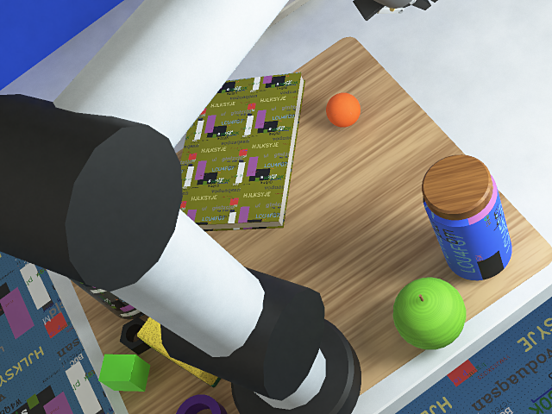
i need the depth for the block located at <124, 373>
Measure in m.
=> 0.86 meters.
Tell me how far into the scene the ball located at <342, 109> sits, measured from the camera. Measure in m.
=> 0.93 meters.
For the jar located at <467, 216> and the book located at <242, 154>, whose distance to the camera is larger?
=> The book.
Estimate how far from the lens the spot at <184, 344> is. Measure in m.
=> 0.68 meters.
